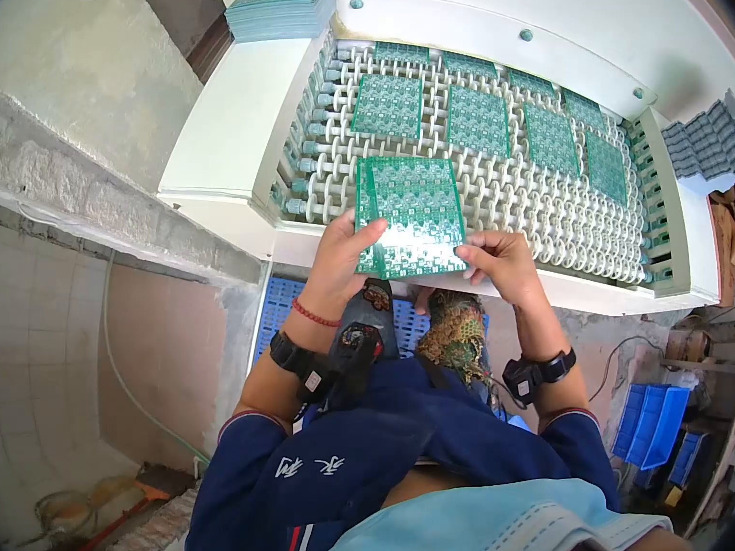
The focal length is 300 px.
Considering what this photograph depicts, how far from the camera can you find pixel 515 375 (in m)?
0.321

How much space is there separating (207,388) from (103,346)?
1022 millimetres

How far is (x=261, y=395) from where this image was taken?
338 mm

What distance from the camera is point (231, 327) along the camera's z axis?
4.400 ft

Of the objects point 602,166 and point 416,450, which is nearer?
point 416,450

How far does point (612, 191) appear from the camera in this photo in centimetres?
40.0

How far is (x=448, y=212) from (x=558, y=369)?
250mm

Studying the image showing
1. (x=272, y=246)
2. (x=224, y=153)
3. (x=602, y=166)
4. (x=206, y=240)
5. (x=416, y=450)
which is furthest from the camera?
(x=272, y=246)

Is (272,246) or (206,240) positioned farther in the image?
(272,246)

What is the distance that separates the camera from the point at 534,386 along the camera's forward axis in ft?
1.084

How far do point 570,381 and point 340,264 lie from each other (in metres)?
0.342

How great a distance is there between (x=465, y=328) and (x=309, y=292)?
43.7 centimetres

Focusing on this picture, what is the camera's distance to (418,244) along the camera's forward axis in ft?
1.101

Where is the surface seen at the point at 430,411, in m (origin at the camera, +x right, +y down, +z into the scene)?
(0.074, 0.156, 0.309)

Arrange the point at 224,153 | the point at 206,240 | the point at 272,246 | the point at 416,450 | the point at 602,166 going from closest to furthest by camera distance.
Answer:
the point at 416,450 → the point at 224,153 → the point at 602,166 → the point at 206,240 → the point at 272,246

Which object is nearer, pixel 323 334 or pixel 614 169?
pixel 323 334

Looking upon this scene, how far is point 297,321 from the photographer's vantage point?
0.336m

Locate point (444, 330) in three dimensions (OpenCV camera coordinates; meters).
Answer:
(0.174, 0.125, 0.646)

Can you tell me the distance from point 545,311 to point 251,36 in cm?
57.1

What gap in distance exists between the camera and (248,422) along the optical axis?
11.82 inches

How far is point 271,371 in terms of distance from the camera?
0.342 metres

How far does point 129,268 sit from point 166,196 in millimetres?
1796

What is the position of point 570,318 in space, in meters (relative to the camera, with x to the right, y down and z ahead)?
(1.091, 0.229, 1.310)
